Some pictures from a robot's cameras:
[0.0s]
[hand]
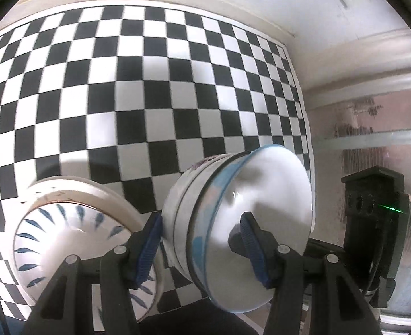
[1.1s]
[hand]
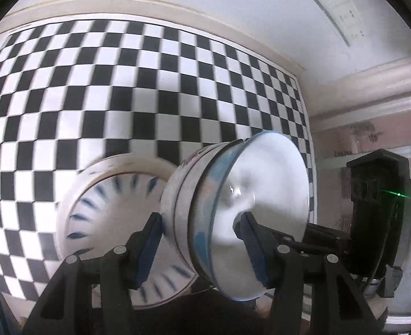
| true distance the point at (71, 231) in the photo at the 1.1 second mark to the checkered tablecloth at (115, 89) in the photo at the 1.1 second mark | 21.3 centimeters. |
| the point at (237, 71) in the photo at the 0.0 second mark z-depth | 29.5 centimeters. |
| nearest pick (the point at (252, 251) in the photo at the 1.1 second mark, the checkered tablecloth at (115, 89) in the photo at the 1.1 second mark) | The point at (252, 251) in the photo at the 1.1 second mark. |
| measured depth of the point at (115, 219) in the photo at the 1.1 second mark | 20.0 centimeters. |
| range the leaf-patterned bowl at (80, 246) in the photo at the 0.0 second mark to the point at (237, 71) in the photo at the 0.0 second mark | 37.2 centimeters. |
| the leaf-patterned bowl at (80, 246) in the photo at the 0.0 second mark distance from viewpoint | 15.3 centimeters. |
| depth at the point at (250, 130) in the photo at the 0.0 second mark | 30.3 centimeters. |
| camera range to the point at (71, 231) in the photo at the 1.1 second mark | 16.6 centimeters. |
